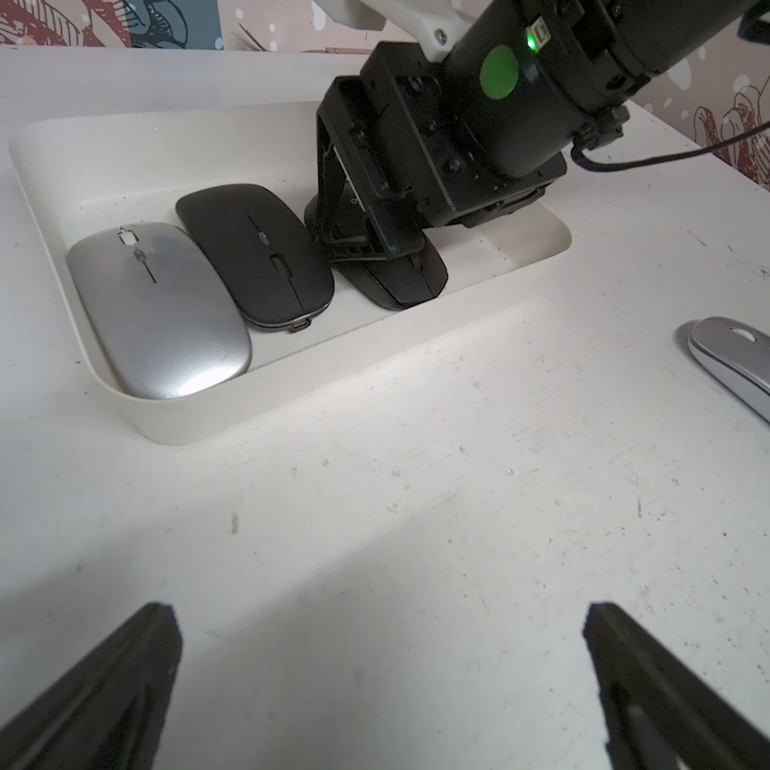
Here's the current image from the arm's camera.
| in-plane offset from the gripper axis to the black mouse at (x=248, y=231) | 7.3cm left and 4.9cm up |
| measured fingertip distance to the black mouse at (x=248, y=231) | 19.7cm |
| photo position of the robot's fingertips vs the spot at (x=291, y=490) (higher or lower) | lower |
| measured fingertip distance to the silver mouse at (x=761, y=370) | 29.7cm |
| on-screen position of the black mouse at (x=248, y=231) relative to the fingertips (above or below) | above |
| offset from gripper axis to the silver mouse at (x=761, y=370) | 23.5cm right and 3.0cm down |
